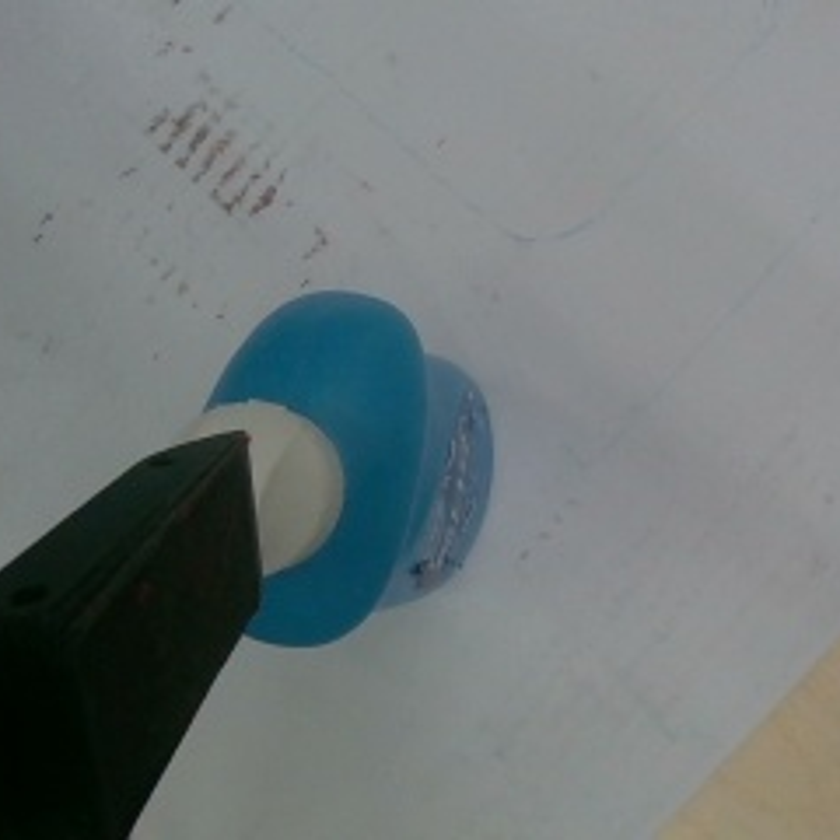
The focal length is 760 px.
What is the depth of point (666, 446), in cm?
34.2
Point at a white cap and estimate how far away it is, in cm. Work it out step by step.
Pixel: (292, 453)
Edges: (236, 402), (320, 543)
Apparent size = √((320 - 236)² + (543 - 402)²) = 164 px
Actual size ≈ 3.5 cm
Distance from the camera = focal length × actual size / apparent size = 760 × 3.5 / 164 = 16.2 cm
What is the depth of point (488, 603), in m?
0.346
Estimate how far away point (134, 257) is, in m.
0.374
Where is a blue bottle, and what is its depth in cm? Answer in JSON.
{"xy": [358, 411], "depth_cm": 17.7}
